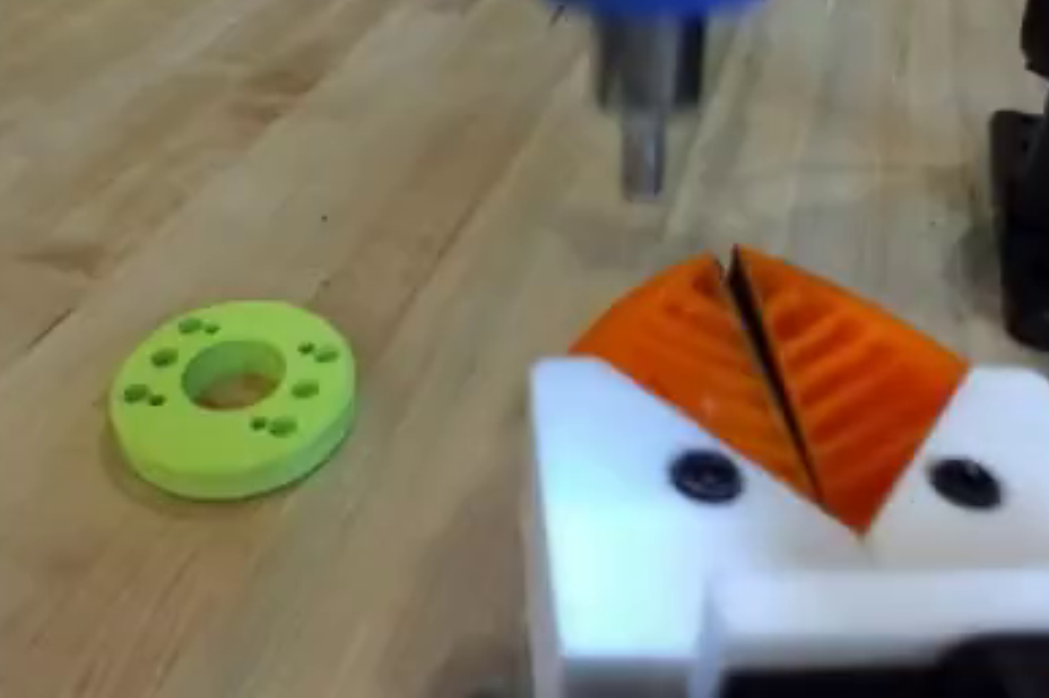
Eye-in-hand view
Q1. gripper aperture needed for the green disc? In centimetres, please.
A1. 8.5

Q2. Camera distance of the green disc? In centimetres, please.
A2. 37.8

